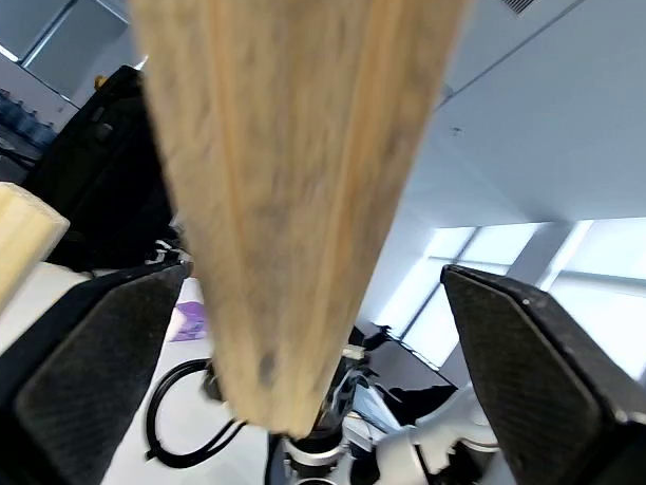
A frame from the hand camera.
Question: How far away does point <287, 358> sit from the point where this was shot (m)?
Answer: around 0.10m

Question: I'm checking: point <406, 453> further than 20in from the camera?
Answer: no

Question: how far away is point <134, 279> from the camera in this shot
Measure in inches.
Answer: around 3in

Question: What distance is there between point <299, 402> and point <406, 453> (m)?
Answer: around 0.25m

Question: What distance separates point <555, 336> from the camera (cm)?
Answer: around 6cm

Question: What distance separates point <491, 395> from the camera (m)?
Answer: around 0.07m

